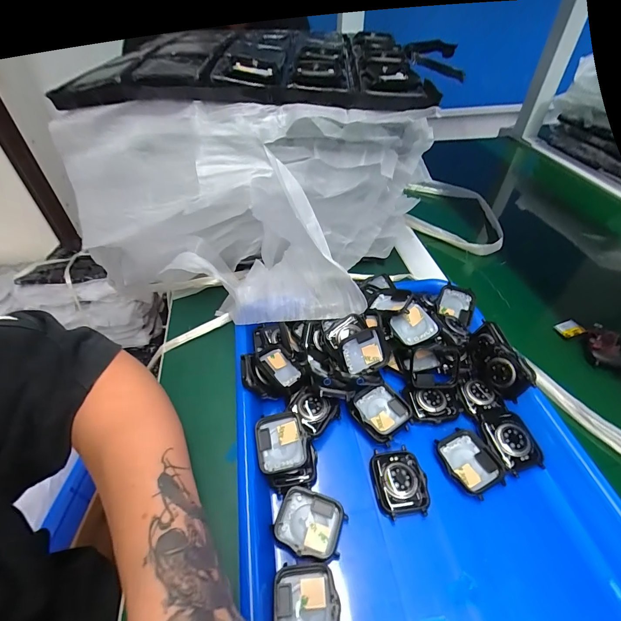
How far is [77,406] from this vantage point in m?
0.240

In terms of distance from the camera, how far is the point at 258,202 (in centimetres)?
29.8

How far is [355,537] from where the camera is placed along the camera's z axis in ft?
0.779

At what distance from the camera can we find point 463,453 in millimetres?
272

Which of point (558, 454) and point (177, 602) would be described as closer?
point (177, 602)

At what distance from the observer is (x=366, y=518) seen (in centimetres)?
24.7

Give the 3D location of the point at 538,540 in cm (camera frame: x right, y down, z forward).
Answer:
(15.5, 15.7, 23.2)

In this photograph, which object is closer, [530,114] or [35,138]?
[530,114]

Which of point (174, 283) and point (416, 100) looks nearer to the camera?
point (416, 100)

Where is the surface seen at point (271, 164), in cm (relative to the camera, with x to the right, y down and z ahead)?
(-3.4, -12.6, 29.5)

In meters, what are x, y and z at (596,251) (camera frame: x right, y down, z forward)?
(0.558, -0.114, 0.667)

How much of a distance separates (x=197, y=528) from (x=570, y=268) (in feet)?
5.692

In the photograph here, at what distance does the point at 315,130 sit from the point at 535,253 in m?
1.248

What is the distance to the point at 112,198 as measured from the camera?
1.077ft

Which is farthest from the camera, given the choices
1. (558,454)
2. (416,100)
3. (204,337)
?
(204,337)

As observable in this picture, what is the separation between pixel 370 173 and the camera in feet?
1.089

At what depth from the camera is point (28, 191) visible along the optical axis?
1055 millimetres

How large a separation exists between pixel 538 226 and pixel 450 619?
1.265m

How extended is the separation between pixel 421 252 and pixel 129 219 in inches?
14.35

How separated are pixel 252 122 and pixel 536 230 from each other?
1.209 meters

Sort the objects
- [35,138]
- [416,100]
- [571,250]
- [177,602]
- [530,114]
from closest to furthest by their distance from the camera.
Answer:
[177,602]
[416,100]
[530,114]
[35,138]
[571,250]

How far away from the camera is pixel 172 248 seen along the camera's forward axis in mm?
363

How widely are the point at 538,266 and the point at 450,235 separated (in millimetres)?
1070
